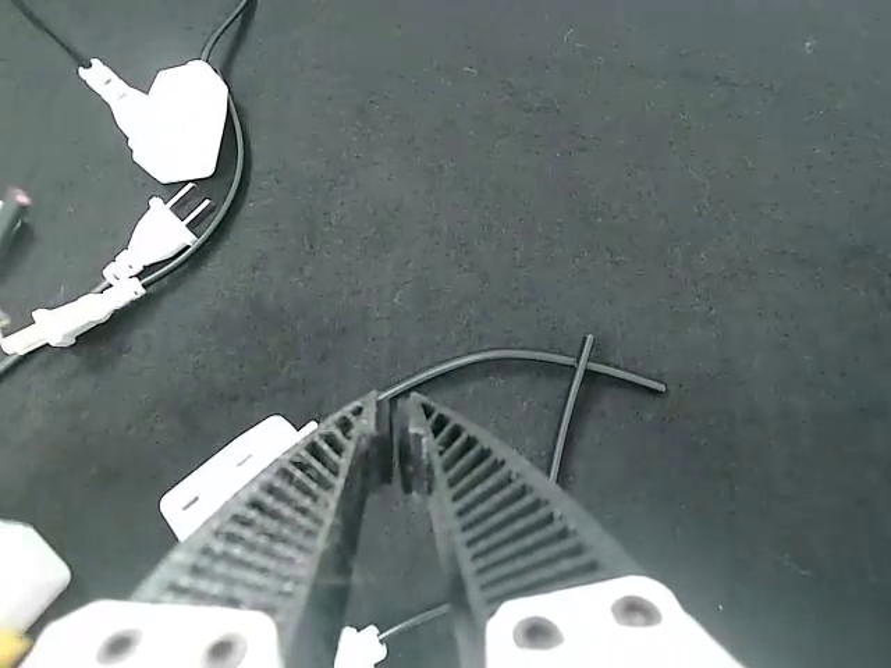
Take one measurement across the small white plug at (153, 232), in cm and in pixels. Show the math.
True size ≈ 2.1 cm
Endpoints: (143, 214), (168, 258)
Size in pixels = sqrt((168 - 143)^2 + (258 - 214)^2) = 51 px
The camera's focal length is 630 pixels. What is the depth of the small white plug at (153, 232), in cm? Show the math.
Depth = focal length * true size / size in pixels = 630 * 2.1 / 51 = 25.9 cm
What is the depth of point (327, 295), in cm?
25.0
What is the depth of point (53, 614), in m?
0.218
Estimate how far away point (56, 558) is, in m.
0.223
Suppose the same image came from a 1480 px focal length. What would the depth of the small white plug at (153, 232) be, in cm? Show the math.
Depth = focal length * true size / size in pixels = 1480 * 2.1 / 51 = 60.9 cm
